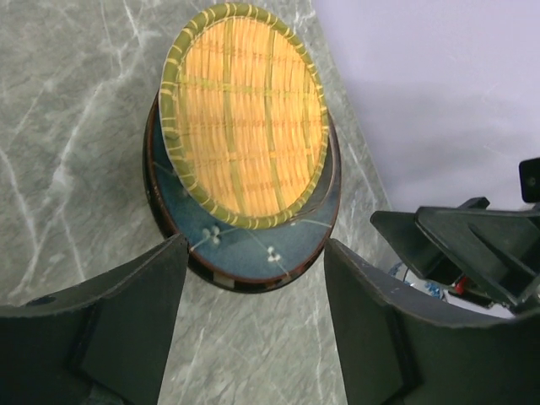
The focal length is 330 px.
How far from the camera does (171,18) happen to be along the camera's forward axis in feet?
0.968

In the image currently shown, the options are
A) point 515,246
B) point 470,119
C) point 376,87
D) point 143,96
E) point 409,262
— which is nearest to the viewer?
point 515,246

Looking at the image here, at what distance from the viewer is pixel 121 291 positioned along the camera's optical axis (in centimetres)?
8.4

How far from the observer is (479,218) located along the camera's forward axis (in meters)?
0.222

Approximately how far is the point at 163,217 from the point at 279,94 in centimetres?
15.5

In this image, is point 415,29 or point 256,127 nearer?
point 256,127

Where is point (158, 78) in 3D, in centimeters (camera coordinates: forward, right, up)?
(28.4, -9.6, 10.9)

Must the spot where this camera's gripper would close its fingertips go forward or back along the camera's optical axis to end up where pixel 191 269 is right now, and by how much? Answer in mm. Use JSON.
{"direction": "forward", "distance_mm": 105}

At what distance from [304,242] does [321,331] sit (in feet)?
0.455

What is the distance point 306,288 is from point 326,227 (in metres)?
0.086

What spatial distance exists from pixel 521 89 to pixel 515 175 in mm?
113

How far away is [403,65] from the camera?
0.439m

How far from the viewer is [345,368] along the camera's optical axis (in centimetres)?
10.6

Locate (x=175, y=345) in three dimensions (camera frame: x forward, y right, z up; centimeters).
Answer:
(27.9, -7.9, -11.9)

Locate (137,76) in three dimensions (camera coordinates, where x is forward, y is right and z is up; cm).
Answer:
(27.2, -10.9, 10.7)

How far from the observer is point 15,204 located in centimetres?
21.4

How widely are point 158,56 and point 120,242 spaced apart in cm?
16.2

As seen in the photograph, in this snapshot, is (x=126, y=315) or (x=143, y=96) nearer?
(x=126, y=315)

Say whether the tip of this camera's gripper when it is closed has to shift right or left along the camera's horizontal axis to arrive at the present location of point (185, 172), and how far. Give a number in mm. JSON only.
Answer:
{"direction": "left", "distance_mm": 51}

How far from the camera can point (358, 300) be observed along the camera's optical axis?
0.092 meters

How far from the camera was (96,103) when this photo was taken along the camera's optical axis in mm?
250

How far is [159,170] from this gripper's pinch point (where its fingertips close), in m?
0.115

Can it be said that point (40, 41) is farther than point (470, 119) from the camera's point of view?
No

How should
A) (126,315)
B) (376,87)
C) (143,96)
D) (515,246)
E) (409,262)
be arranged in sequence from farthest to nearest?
(376,87), (409,262), (143,96), (515,246), (126,315)

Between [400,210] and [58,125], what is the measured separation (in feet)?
1.617

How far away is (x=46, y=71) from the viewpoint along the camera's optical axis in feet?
0.755

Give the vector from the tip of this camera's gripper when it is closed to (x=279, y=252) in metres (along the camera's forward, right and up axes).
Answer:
(0.161, 0.016, -0.027)
